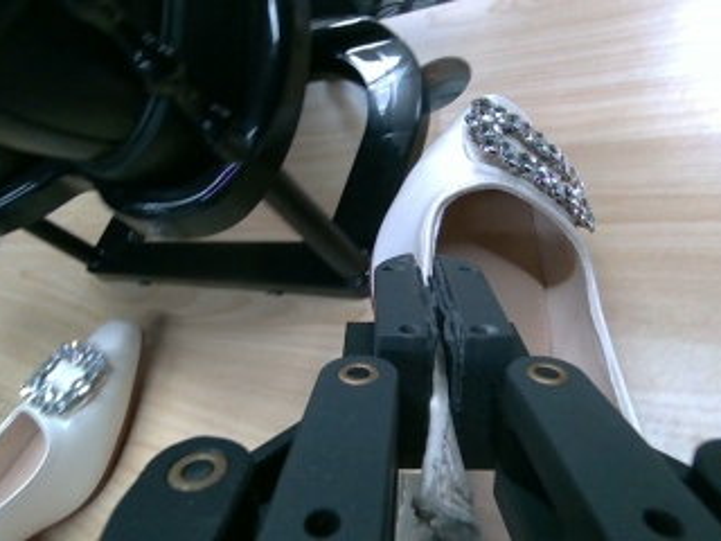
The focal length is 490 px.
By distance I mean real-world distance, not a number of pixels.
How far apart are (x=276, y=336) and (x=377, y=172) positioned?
0.111 metres

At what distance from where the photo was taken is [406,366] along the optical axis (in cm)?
7.8

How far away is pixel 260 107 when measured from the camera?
0.182 m

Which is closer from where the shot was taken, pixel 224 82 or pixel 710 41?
pixel 224 82

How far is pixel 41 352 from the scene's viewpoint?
39.3 cm

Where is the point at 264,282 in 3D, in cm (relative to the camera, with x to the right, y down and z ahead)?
(-5.6, 0.7, 29.1)

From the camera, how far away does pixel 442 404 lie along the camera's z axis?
82 millimetres

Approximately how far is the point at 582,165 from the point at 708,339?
101 mm

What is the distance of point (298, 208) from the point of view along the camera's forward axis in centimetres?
21.3

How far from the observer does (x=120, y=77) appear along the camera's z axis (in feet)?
0.540

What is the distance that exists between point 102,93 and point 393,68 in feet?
0.688

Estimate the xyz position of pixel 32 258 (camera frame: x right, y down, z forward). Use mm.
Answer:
(-314, -12, 482)

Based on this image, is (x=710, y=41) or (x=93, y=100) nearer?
(x=93, y=100)

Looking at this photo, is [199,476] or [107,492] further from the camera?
[107,492]

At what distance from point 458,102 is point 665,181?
0.133 meters

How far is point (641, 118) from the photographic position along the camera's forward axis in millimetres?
232

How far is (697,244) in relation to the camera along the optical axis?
192 mm
